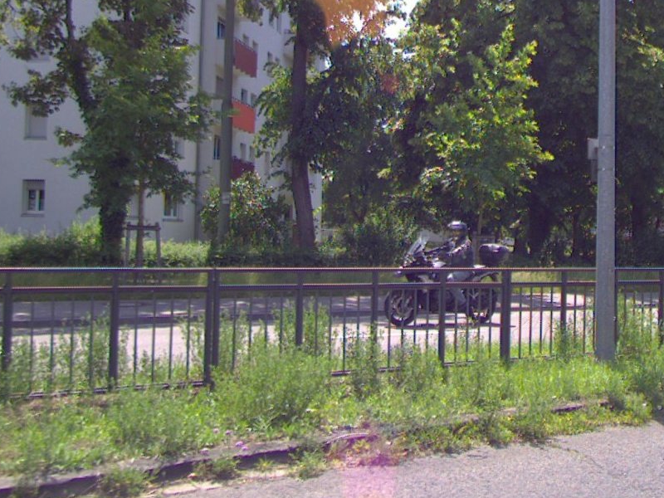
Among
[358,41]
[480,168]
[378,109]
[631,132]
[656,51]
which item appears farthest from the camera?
[656,51]

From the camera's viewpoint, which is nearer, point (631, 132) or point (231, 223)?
point (231, 223)

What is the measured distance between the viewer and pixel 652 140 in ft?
84.0

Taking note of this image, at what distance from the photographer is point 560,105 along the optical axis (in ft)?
83.5

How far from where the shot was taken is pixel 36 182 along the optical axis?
30.2m

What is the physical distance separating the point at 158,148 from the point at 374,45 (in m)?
8.28

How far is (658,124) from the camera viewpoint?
25234 mm

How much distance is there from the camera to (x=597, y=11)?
756cm

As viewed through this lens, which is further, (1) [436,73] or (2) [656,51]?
(2) [656,51]

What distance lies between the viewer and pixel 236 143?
41.4 meters

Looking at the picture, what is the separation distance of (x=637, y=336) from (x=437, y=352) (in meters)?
2.09

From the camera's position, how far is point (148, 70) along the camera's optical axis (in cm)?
1633

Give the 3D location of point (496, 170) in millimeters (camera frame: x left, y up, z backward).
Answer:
(-4073, 1851, -19775)

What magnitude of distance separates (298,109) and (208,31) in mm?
16769

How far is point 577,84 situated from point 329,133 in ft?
25.0

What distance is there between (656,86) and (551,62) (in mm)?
6276

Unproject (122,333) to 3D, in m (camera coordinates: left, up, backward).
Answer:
(1.71, -0.66, -6.92)

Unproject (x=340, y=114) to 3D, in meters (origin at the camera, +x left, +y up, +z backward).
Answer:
(-0.28, 3.64, -22.91)

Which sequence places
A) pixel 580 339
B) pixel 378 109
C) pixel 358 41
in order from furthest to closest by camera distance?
pixel 378 109 → pixel 358 41 → pixel 580 339

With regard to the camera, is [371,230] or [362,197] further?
[362,197]

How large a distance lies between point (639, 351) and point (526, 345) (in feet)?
3.62

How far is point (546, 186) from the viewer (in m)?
26.2

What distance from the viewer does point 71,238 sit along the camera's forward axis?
20.0 meters
